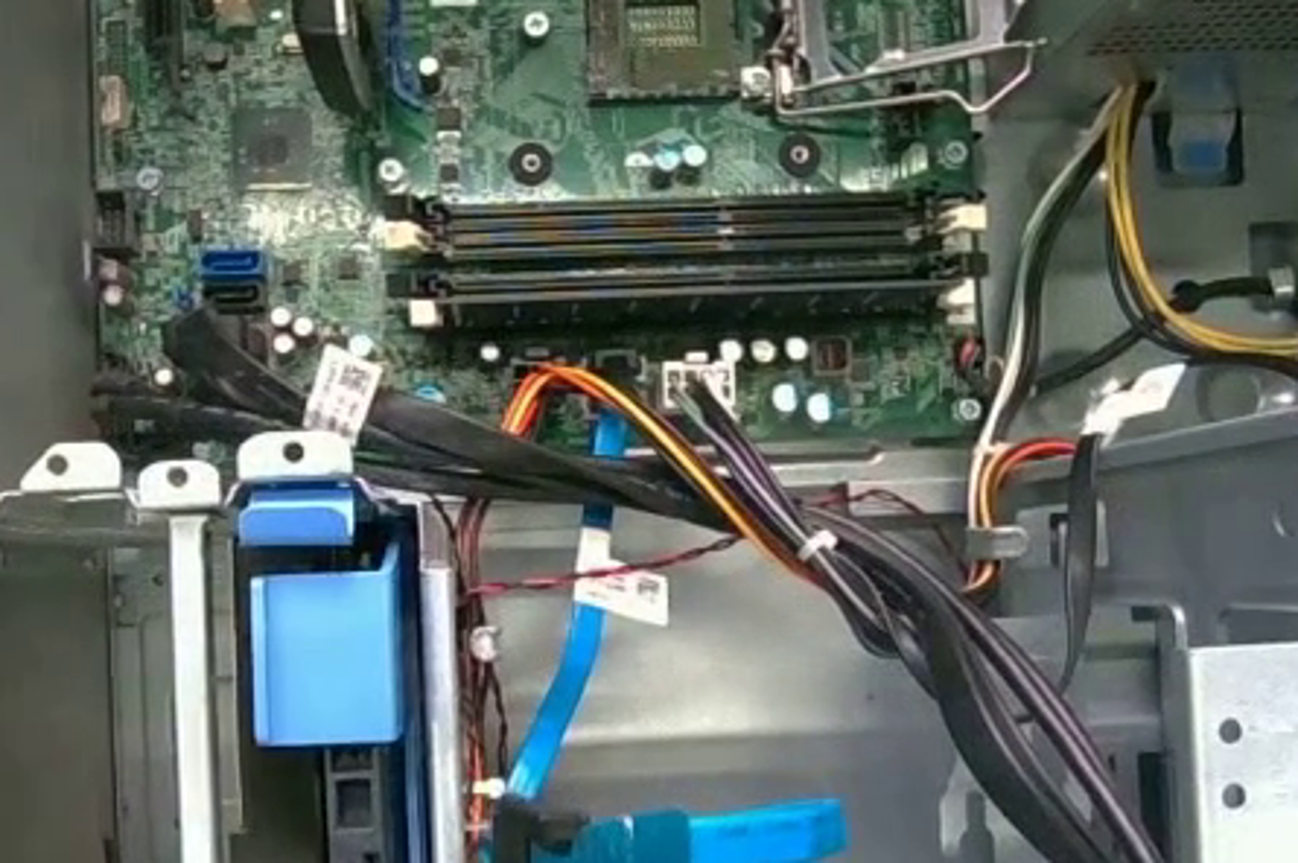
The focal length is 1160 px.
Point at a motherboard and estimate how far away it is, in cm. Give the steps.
Location: (441, 112)
Edge pixels: (97, 141), (975, 141)
Size in the image = 975 - 97 = 878 px
Actual size ≈ 24.7 cm
Distance = focal length · actual size / size in the image = 1160 · 24.7 / 878 = 32.6 cm
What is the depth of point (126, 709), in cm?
33.2
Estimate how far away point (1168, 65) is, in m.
0.30
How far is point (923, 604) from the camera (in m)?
0.26
